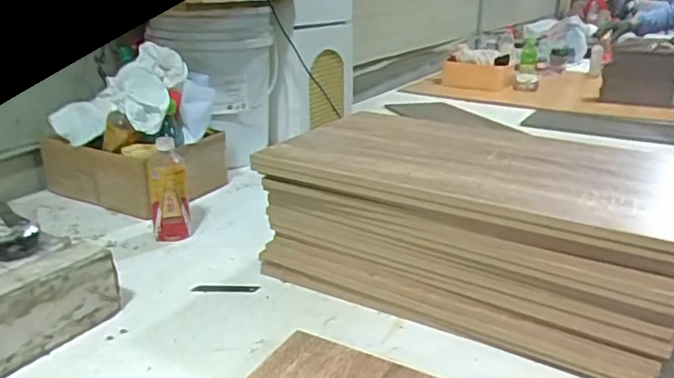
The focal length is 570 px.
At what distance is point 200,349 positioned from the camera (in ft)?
2.410

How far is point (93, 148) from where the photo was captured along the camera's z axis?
1109 mm

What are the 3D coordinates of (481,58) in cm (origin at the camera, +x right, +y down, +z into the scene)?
(71.0, -64.5, 281.0)

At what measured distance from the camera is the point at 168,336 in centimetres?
76.3

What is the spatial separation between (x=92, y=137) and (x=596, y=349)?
93.1 centimetres

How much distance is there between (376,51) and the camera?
2.693 metres

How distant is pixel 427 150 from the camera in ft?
2.841

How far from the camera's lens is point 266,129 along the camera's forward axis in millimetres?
1435

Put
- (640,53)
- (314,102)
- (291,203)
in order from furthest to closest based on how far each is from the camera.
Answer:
1. (640,53)
2. (314,102)
3. (291,203)

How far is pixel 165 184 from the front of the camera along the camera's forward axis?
3.266ft

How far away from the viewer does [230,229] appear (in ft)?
3.547

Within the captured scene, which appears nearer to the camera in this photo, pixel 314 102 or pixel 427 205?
pixel 427 205

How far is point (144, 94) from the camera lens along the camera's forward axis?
109.7 centimetres

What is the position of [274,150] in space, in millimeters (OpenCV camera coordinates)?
(-93, -56, 844)

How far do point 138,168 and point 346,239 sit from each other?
474 millimetres

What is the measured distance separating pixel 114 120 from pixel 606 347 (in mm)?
890

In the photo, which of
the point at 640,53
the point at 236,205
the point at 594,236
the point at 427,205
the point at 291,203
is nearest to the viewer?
the point at 594,236

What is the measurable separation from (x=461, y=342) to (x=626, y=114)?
201.0cm

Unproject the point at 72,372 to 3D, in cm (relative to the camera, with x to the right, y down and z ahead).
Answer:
(-31.4, 21.8, 67.9)

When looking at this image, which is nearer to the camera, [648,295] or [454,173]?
[648,295]

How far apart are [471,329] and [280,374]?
0.268 meters

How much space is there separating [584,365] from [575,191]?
0.211 metres
